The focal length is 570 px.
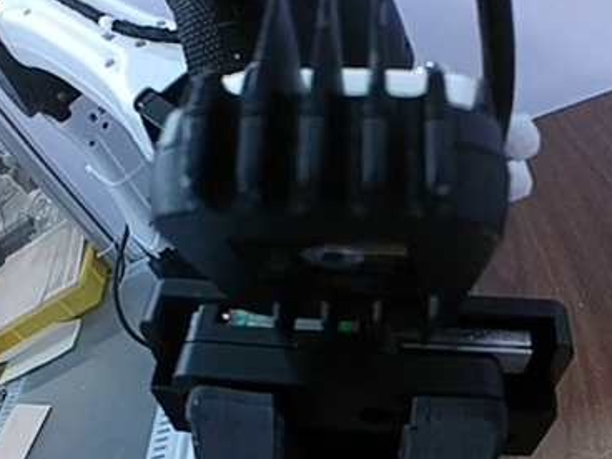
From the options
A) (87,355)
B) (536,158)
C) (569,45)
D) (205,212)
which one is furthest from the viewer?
(87,355)

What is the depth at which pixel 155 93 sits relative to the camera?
249mm

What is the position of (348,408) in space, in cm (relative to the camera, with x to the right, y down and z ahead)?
(0.9, 3.7, 11.4)

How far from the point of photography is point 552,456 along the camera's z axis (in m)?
0.352

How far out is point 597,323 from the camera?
1.354ft

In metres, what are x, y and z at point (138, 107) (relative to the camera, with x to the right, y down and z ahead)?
(-0.077, -0.057, 0.251)

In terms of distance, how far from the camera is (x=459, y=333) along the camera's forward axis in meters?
0.118

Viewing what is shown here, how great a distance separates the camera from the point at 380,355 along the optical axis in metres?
0.114

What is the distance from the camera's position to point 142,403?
0.622 m

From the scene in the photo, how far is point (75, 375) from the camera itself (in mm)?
741

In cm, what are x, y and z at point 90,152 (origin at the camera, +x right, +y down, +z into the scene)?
(-18.0, -6.7, 44.8)

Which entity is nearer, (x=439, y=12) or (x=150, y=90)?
(x=150, y=90)

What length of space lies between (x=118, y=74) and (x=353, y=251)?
225 millimetres

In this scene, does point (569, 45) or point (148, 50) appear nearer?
point (148, 50)

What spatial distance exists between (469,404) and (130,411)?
0.596 meters

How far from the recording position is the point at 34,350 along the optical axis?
0.841m

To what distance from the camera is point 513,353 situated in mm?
118

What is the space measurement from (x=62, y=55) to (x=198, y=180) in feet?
0.878

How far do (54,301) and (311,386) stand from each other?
804 millimetres

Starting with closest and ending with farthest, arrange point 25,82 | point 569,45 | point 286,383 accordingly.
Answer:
point 286,383 < point 25,82 < point 569,45

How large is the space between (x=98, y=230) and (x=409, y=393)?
33.13 inches

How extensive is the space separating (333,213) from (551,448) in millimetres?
377

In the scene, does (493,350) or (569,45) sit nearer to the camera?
(493,350)
